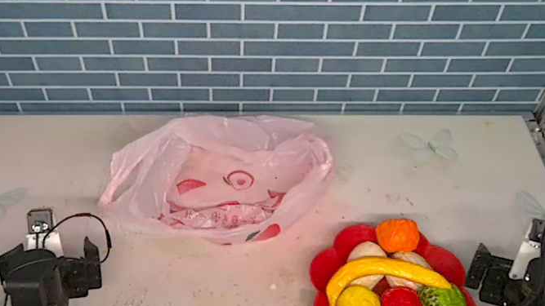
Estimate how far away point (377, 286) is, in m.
0.958
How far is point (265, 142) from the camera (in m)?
1.088
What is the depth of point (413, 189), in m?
1.135
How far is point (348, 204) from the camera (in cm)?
110.2
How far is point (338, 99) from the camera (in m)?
1.254
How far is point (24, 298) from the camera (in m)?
0.715
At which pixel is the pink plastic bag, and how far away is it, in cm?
(223, 179), 113.1 cm
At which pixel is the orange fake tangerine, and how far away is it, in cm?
(396, 235), 94.7 cm
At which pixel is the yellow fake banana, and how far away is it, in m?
(379, 266), 0.910 m
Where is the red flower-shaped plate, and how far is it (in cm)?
(413, 305), 91.1 cm
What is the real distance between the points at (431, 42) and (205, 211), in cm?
53.3
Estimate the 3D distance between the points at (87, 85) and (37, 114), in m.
0.146
